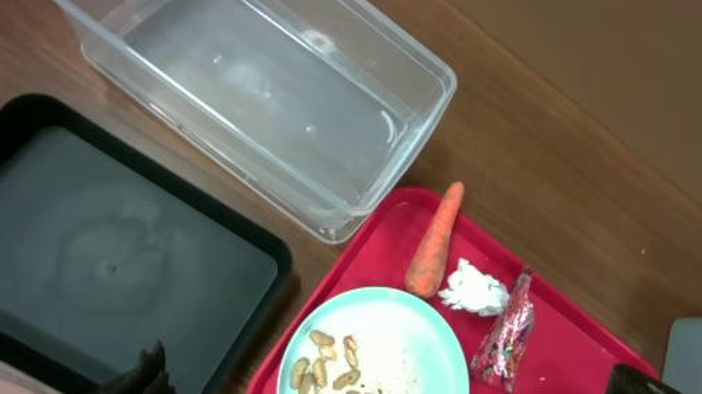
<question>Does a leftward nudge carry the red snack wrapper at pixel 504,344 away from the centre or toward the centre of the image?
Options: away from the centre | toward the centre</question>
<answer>toward the centre</answer>
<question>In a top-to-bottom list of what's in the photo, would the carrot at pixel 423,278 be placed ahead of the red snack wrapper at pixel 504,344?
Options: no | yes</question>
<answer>yes</answer>
